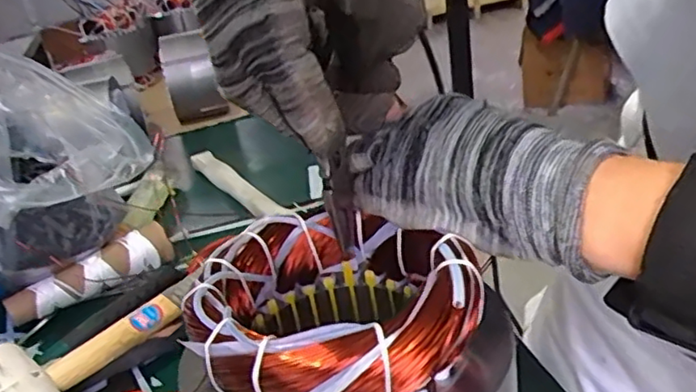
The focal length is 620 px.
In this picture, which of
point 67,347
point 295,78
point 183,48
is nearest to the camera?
point 295,78

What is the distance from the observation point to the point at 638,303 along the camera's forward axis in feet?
0.91

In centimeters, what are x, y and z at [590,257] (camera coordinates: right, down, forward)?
(9.8, 2.5, 26.4)

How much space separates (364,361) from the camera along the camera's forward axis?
0.23 metres

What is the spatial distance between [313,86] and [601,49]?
254.7 cm

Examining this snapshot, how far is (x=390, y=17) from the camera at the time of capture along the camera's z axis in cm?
29.2

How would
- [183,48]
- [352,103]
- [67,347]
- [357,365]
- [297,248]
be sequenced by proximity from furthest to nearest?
[183,48] > [67,347] > [297,248] > [352,103] > [357,365]

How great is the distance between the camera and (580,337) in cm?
46.0

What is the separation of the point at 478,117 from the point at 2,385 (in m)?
0.37

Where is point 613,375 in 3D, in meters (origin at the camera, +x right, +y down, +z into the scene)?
(0.181, 0.123, 0.441)

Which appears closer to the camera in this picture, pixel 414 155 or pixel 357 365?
pixel 357 365

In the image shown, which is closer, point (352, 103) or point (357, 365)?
point (357, 365)

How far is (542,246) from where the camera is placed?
11.04 inches

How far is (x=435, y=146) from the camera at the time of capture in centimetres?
29.9

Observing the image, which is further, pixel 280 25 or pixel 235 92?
pixel 235 92

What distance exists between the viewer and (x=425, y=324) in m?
0.23

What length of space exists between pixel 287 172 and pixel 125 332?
46.8cm

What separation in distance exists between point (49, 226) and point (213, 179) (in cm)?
28.8

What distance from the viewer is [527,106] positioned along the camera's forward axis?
2820 millimetres

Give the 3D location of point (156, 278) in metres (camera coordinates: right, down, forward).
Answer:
(-0.196, 0.084, 0.620)

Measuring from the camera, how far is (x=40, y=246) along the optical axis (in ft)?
1.86

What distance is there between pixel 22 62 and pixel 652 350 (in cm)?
60.6

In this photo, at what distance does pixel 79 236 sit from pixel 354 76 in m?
0.42
